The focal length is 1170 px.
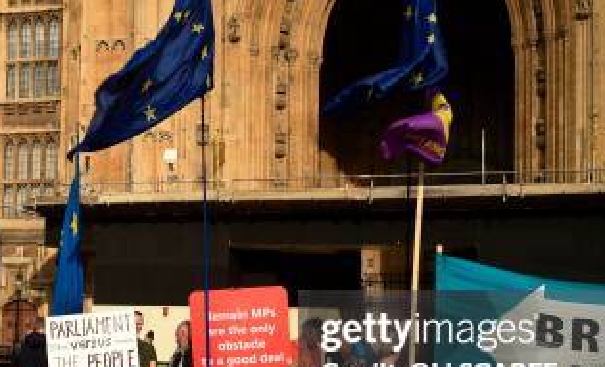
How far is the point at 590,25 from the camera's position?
2841 centimetres

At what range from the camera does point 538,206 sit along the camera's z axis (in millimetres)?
24678

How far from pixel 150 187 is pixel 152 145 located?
1151mm

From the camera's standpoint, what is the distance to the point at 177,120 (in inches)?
1166

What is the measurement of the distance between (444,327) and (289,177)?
1639 cm

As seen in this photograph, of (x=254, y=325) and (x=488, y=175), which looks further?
(x=488, y=175)

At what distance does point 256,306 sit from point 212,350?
0.80 meters

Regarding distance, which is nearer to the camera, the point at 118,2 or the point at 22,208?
the point at 118,2

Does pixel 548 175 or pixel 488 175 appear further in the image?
pixel 488 175

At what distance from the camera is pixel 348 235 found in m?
25.8

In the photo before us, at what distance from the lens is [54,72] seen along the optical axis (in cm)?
3634

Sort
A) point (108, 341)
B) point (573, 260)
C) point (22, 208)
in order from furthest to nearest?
point (22, 208), point (573, 260), point (108, 341)

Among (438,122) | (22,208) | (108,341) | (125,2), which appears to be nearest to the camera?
(108,341)

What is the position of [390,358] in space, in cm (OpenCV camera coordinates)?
(100, 199, 1333)

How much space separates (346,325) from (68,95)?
21138 millimetres

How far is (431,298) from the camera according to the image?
1387cm

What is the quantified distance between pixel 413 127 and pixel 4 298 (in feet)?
70.5

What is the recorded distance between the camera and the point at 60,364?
13.1 metres

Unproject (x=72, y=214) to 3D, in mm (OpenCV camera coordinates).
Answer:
(-2888, 382, 14452)

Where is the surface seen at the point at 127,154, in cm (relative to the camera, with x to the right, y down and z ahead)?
(-446, -74, 2957)

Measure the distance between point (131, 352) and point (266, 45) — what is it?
60.6 feet

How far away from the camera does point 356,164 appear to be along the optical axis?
35673mm

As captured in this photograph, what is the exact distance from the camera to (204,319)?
14.0 m
